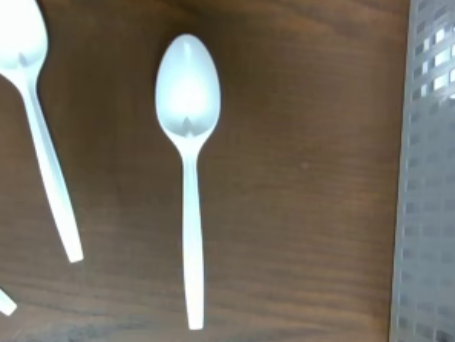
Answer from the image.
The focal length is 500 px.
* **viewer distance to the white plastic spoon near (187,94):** 288 mm
